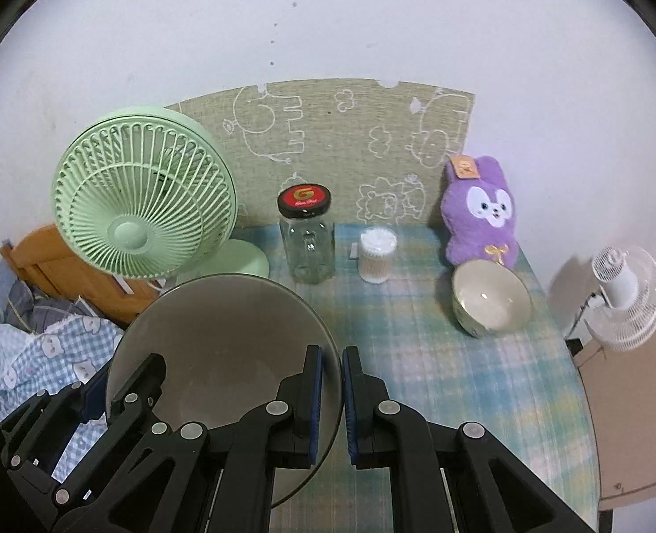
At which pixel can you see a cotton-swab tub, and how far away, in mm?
(376,256), 382 mm

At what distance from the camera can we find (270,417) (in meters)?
0.070

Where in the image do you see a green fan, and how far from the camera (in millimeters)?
(141, 212), 200 millimeters

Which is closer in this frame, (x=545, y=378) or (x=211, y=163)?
(x=211, y=163)

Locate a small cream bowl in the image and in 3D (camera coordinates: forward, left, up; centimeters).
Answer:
(492, 299), at (35.2, -24.4, -4.5)

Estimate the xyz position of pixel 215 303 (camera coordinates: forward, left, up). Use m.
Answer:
(0.142, 0.062, -0.020)

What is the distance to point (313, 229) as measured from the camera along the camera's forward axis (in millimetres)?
349

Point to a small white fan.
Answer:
(625, 296)

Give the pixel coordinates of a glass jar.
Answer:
[308, 243]

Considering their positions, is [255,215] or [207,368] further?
[255,215]

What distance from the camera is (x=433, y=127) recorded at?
36.7 centimetres

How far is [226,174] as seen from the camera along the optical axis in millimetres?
234

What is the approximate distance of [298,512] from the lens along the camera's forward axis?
0.204 metres

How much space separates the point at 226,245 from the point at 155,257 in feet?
0.760

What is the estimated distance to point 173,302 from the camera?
136mm

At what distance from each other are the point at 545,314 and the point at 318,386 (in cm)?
47.0

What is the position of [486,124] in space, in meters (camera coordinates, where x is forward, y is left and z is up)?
(0.347, -0.256, 0.237)

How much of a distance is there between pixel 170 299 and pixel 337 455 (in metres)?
0.247

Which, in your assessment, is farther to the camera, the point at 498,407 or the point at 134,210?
the point at 498,407

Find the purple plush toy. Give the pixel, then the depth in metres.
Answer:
[483, 212], 0.360 metres

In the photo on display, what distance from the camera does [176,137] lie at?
7.19 inches

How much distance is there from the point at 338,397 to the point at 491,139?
1.525 ft

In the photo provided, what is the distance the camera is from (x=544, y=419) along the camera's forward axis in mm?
242
